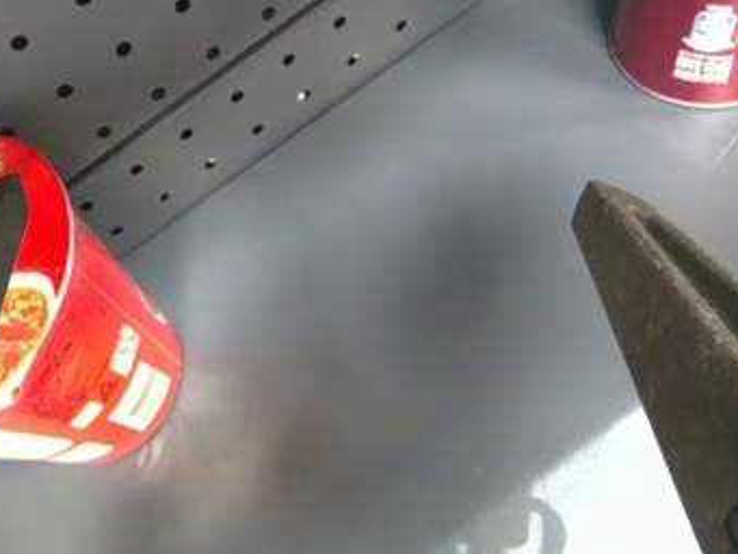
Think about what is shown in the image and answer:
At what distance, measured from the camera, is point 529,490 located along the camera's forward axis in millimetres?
234

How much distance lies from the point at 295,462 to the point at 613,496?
0.331ft

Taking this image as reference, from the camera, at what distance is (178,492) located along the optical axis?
259 millimetres

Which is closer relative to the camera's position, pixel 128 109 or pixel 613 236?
pixel 613 236

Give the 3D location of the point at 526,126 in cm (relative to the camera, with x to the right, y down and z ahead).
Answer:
(5.8, -5.7, 28.2)

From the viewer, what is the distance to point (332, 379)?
0.264 m

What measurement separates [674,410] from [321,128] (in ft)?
0.749

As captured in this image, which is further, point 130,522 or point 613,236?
point 130,522

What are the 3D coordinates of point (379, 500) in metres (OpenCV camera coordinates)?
(0.002, 0.074, 0.243)

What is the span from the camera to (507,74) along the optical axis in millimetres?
294

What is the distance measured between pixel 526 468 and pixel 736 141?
0.132m

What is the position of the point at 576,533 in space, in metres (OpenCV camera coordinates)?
(0.060, 0.075, 0.227)

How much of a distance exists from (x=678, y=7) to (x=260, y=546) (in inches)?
8.79

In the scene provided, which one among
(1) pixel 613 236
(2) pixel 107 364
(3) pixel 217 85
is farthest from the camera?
(3) pixel 217 85

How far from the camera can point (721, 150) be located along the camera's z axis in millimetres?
263

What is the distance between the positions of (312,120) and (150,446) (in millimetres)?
154

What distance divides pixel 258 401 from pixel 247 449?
1.8 centimetres

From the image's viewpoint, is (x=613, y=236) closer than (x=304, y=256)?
Yes

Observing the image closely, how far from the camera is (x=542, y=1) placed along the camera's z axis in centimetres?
30.3

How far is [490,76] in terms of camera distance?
0.295 m

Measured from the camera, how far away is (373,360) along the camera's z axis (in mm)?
263

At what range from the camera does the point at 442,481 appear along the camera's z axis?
0.240 m

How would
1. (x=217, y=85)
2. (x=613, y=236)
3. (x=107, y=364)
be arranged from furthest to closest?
(x=217, y=85) > (x=107, y=364) > (x=613, y=236)
